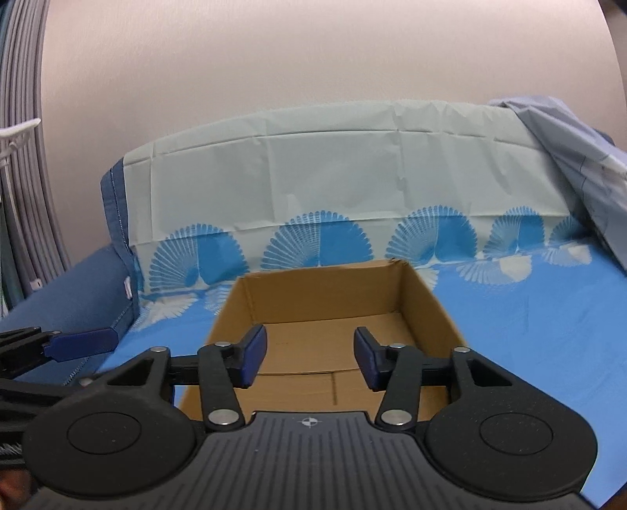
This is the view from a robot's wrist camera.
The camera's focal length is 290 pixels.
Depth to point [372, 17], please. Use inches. 26.3 inches.
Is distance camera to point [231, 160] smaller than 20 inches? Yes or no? No.
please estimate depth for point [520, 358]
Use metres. 0.373 metres.
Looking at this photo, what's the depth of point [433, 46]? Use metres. 0.700 metres.
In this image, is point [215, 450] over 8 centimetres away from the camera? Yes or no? No.
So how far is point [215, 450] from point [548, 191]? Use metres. 1.030 metres.
